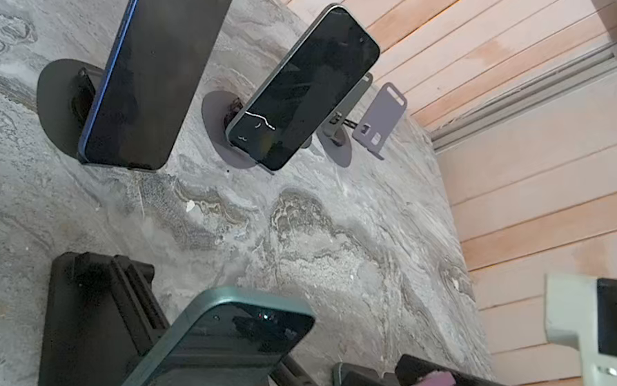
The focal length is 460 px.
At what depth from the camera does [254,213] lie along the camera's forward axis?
1.447ft

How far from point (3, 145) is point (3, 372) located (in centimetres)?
12.4

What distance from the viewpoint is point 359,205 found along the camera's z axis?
614 mm

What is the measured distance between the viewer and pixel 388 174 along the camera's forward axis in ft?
2.371

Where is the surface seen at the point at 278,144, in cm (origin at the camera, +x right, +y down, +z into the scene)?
(-2.9, -4.1, 41.1)

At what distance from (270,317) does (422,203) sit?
62.0 cm

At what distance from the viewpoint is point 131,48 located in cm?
26.1

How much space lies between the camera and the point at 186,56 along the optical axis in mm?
292

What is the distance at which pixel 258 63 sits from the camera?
1.770 ft

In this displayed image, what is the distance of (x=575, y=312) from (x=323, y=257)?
0.292 meters

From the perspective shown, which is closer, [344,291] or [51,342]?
[51,342]

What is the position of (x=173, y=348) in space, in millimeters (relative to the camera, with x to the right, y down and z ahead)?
(-55, 57, 185)

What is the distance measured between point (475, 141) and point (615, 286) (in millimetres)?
752

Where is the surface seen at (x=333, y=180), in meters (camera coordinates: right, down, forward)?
(0.026, -0.016, 0.582)

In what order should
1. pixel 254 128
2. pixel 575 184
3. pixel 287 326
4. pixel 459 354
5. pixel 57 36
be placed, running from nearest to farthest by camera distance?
1. pixel 287 326
2. pixel 57 36
3. pixel 254 128
4. pixel 459 354
5. pixel 575 184

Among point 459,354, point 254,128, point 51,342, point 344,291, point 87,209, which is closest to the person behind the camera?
point 51,342

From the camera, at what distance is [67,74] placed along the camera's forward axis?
319 mm

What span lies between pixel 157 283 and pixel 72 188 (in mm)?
87

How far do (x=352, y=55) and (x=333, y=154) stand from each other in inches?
8.76

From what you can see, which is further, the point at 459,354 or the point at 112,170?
the point at 459,354

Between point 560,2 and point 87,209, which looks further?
point 560,2

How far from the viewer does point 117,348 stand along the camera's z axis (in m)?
0.286

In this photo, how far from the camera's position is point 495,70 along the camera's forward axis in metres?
0.863
